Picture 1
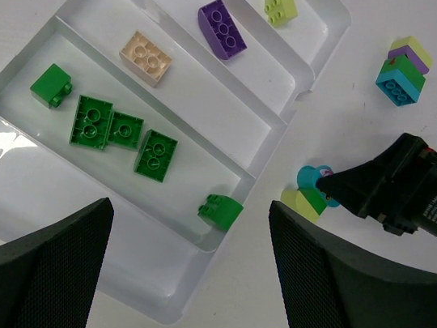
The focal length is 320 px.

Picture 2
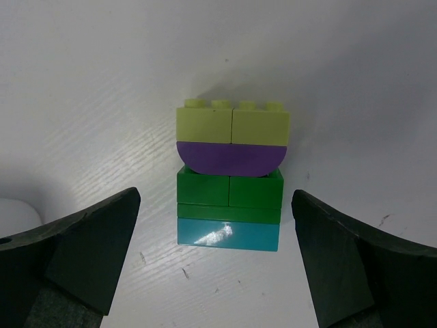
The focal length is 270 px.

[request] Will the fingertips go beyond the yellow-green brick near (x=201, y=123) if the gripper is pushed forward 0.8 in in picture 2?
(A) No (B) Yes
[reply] (A)
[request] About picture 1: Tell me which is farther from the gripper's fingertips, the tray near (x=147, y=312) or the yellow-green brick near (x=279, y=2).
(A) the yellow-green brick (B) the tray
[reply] (A)
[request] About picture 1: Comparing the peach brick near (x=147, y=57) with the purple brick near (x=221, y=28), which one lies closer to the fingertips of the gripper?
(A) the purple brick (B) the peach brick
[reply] (B)
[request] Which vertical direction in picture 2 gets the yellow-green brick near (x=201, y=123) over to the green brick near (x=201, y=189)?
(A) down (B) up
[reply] (A)
